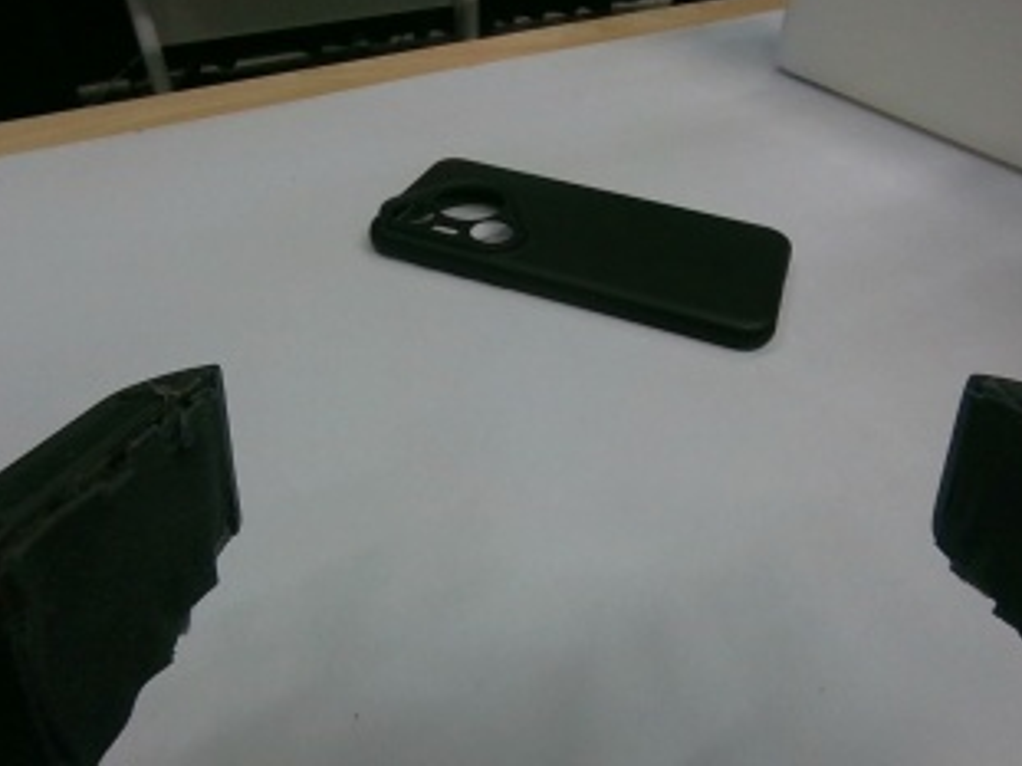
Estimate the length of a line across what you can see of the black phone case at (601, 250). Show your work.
Physical size ≈ 15.7 cm
Edges: (396, 199), (778, 295)
Apparent size = sqrt((778 - 396)^2 + (295 - 199)^2) = 394 px
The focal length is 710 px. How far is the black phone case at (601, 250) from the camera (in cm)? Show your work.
Distance from the camera = focal length * physical size / apparent size = 710 * 15.7 / 394 = 28.3 cm
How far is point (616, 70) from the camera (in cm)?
45.6
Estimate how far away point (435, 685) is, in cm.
16.2
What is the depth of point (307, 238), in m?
0.296
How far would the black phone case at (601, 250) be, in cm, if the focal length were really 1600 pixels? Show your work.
Distance from the camera = focal length * physical size / apparent size = 1600 * 15.7 / 394 = 63.8 cm
